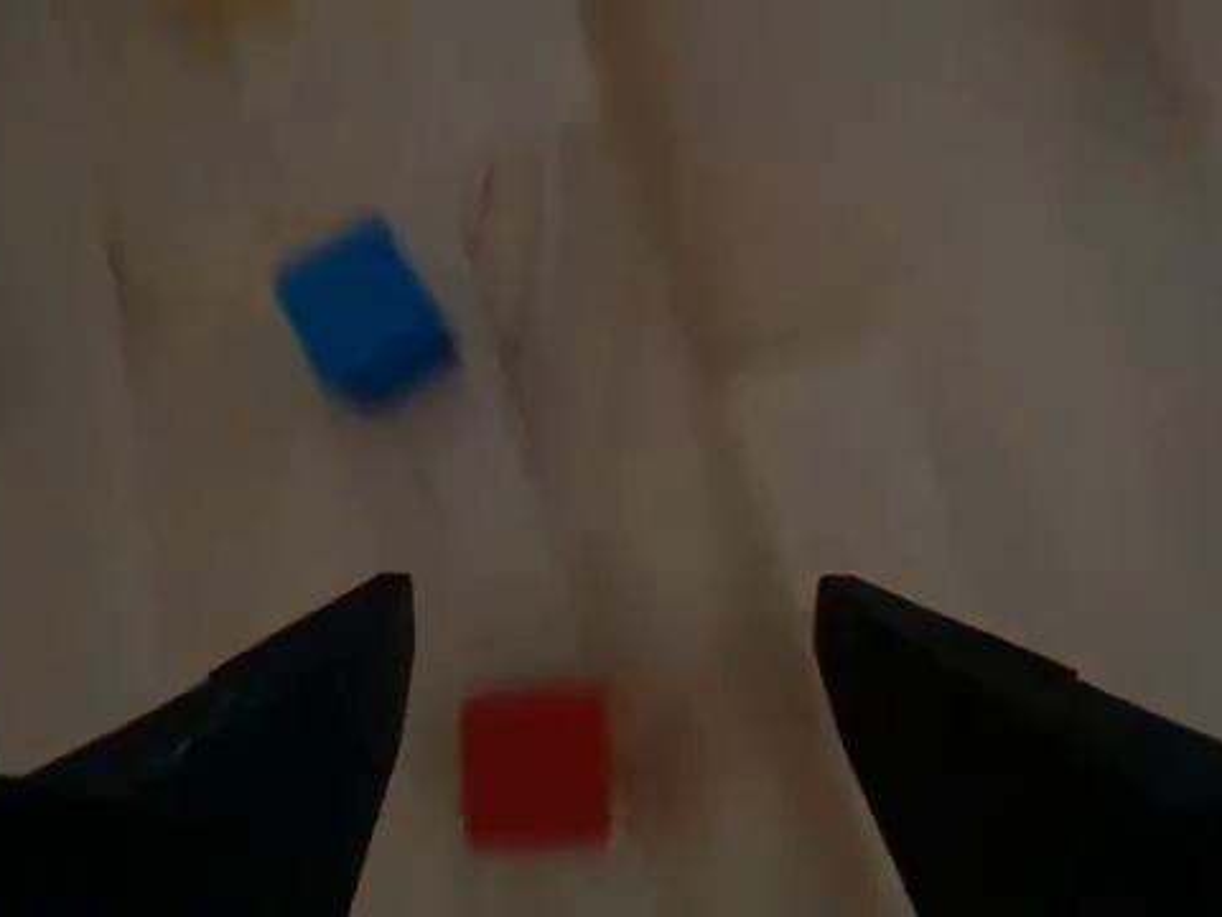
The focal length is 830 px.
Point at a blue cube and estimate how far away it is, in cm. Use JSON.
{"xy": [362, 306], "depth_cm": 18.3}
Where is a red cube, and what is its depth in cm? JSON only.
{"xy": [535, 767], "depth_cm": 16.7}
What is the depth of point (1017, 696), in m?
0.070
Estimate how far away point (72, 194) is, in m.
0.226
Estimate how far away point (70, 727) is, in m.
0.205
